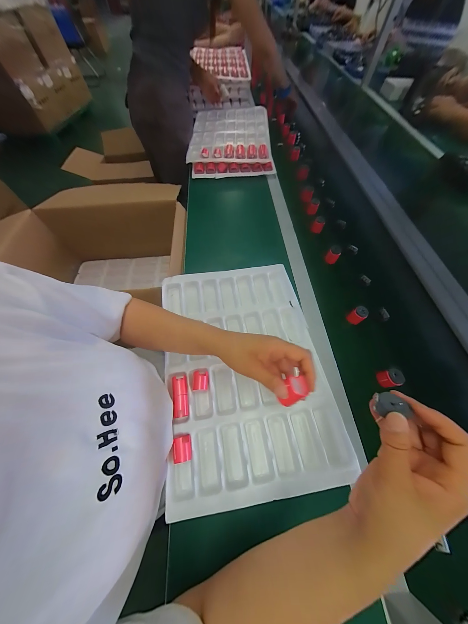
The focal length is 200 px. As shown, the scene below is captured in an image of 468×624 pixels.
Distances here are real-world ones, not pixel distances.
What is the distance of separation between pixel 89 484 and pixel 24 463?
0.183 ft

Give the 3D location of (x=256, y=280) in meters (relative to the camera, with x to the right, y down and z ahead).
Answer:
(0.057, -0.082, 0.512)

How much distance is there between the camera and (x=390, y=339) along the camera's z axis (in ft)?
1.851

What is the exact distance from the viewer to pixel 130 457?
21.3cm

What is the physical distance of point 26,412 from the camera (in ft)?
0.527

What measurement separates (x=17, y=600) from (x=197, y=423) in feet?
0.811

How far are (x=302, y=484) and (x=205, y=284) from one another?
0.432m

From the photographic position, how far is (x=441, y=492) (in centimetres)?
16.7

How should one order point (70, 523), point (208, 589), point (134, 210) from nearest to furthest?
point (70, 523) → point (208, 589) → point (134, 210)

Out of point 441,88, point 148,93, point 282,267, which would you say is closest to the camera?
point 282,267

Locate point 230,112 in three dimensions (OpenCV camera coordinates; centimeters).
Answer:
(-1.7, -87.5, 87.0)

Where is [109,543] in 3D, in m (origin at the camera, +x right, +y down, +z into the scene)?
(-0.109, 0.201, 0.173)

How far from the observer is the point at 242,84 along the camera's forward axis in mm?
885

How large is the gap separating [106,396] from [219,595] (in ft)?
0.925

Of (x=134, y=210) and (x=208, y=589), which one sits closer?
(x=208, y=589)

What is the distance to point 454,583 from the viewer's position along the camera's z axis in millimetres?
298

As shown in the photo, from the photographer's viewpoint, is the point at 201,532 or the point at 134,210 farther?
the point at 134,210

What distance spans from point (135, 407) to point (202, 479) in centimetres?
21.2

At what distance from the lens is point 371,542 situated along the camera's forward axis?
174mm

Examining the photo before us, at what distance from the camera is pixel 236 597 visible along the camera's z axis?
23.3 centimetres

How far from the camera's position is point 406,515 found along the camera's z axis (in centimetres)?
17.2

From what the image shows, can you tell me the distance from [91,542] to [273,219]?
885 millimetres

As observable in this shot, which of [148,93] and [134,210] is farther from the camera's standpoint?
[148,93]
